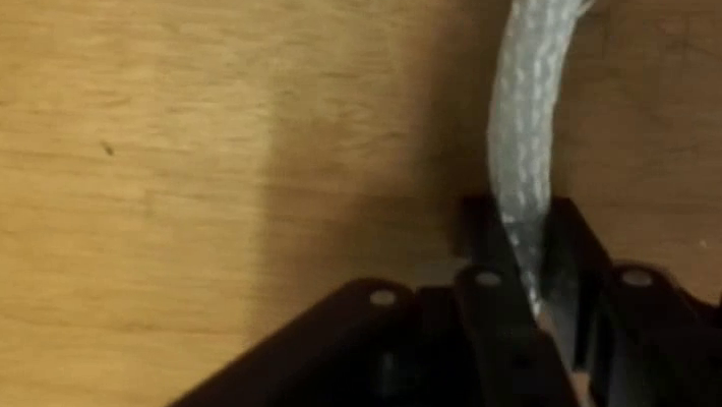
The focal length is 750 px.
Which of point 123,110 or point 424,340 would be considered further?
point 123,110

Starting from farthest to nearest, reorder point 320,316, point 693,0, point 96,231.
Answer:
point 96,231
point 693,0
point 320,316

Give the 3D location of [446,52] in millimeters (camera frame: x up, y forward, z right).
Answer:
(33, 160, 19)

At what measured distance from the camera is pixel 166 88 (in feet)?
0.54

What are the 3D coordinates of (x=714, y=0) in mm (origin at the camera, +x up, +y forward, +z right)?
(44, 155, 76)

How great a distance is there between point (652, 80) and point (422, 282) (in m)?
0.07

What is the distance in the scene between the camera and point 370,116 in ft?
0.54

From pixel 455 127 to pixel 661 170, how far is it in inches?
1.88

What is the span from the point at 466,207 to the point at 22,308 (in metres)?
0.11

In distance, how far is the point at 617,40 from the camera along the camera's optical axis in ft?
0.52

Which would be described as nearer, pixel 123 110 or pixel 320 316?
pixel 320 316

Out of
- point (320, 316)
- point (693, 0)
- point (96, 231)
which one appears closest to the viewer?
point (320, 316)

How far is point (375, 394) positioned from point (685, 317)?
0.162ft

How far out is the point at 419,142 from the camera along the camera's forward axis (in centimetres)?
16.7

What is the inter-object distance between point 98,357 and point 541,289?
10.6cm

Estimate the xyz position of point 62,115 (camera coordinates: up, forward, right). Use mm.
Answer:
(20, 167, -66)

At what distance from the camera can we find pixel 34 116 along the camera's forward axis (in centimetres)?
16.7

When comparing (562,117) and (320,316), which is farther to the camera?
(562,117)

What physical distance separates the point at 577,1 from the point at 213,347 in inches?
4.52

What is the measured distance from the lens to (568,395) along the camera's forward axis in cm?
9.2

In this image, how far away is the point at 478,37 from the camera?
0.16 m

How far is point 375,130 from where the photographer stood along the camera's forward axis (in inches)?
6.54

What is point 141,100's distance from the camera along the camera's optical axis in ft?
0.54
